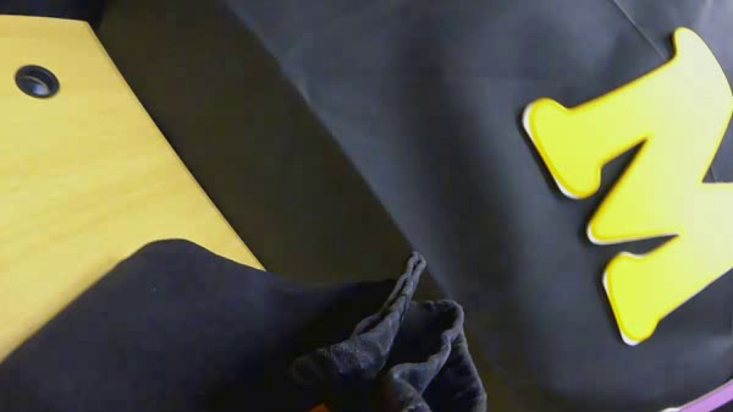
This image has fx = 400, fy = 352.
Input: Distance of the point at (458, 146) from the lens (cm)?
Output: 34.3 cm or so.
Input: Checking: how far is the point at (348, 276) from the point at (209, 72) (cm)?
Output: I get 28.1 cm.
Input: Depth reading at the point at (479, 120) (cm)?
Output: Its depth is about 33.7 cm.
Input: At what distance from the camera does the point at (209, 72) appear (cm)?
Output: I'd estimate 35.3 cm.
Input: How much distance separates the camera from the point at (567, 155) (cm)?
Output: About 33.5 cm.
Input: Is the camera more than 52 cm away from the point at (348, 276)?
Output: no
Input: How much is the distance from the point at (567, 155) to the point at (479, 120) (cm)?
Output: Roughly 9.4 cm in a straight line.
